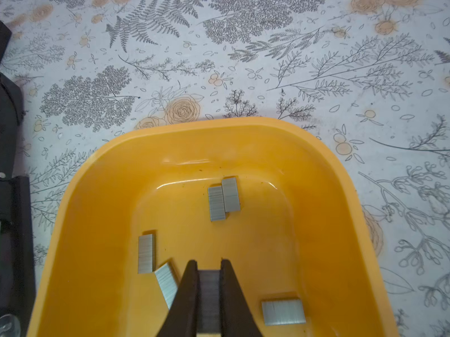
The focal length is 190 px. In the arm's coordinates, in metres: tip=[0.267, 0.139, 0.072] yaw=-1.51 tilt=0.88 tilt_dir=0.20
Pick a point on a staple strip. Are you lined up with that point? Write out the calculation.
Staple strip: at (207, 301)
Where the gripper would land, going straight down: (207, 271)
Offset right in the image ≈ 0.003 m
Offset up in the image ≈ -0.008 m
Image right, in the arm's axes = (cos(yaw), sin(yaw)) = (cos(-1.51), sin(-1.51)) = (0.061, -0.998)
Image up, in the arm's axes = (-sin(yaw), cos(yaw)) = (0.998, 0.061)
Move = offset right · image right + offset up · image up = 0.003 · (0.061, -0.998) + (-0.008) · (0.998, 0.061) = (-0.008, -0.003) m
New position = tip + move = (0.267, 0.139) + (-0.008, -0.003) = (0.259, 0.136) m
Length of the move = √((-0.008)² + (-0.003)²) = 0.009 m
Lined up (within 0.02 m)? 0.009 < 0.02, so yes
